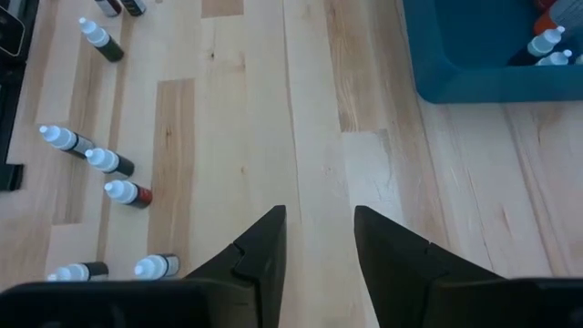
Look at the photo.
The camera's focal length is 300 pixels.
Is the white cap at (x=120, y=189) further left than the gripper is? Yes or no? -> yes
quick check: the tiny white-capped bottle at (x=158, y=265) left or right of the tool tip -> left
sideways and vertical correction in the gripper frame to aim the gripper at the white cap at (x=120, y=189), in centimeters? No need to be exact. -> left: 14, down: 4
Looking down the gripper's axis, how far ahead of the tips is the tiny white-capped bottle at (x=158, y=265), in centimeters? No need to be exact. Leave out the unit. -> 8
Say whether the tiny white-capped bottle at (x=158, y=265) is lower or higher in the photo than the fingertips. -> lower
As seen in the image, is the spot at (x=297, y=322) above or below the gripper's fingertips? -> below
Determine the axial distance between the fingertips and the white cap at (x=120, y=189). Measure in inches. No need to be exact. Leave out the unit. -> 4
